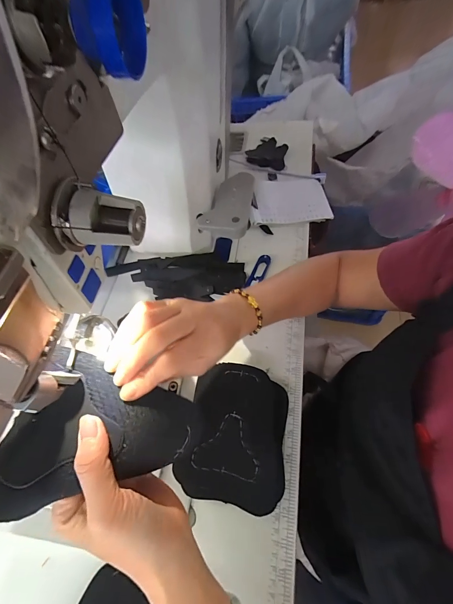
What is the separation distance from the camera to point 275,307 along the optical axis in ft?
1.131

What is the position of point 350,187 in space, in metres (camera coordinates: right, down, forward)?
(0.282, -0.260, 0.676)

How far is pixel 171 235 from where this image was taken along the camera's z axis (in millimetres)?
448

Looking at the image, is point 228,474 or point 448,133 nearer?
point 228,474

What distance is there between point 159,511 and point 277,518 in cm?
17.4

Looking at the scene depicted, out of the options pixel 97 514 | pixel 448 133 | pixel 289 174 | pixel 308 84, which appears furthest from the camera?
pixel 308 84

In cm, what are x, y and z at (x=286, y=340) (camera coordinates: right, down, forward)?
(8.4, 5.4, 41.4)

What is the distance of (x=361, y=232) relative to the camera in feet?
2.511

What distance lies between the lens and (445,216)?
1.673 ft

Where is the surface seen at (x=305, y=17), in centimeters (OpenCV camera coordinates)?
(24.8, -88.9, 92.9)

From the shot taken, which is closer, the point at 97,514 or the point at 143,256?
the point at 97,514

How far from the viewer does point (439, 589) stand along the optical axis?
0.541 feet

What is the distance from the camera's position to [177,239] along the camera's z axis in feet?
1.480

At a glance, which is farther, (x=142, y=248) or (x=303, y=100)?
(x=303, y=100)

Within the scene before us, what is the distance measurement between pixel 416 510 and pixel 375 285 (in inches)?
8.99

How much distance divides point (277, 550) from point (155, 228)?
16.54 inches

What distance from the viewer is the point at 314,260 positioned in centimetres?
40.6

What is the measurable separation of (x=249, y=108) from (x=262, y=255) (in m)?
0.919

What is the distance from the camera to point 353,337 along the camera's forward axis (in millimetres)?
676

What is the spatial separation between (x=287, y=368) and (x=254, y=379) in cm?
5.9

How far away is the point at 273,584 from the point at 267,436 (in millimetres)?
134

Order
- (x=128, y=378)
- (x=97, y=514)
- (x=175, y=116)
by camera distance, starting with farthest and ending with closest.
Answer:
(x=175, y=116), (x=128, y=378), (x=97, y=514)

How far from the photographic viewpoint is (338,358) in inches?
21.98
